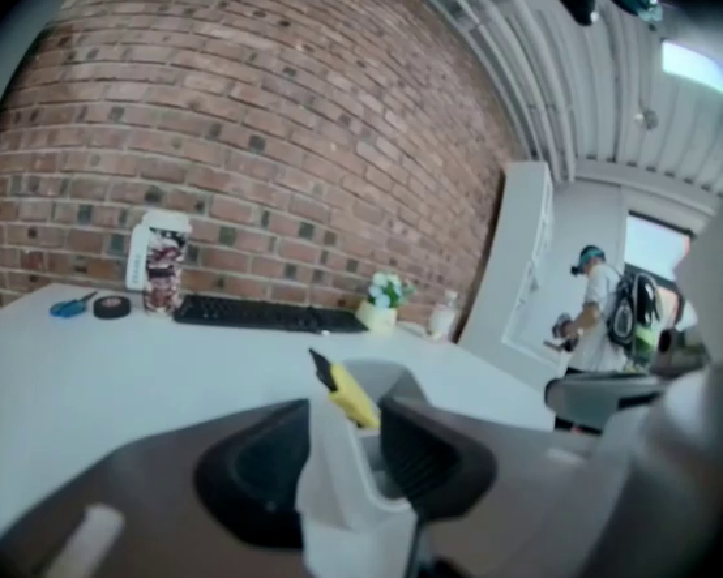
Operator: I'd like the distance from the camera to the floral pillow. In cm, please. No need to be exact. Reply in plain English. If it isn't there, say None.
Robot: None
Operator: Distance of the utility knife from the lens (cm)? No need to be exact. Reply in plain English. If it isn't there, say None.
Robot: From the viewpoint of this photo, the utility knife is 11cm away.
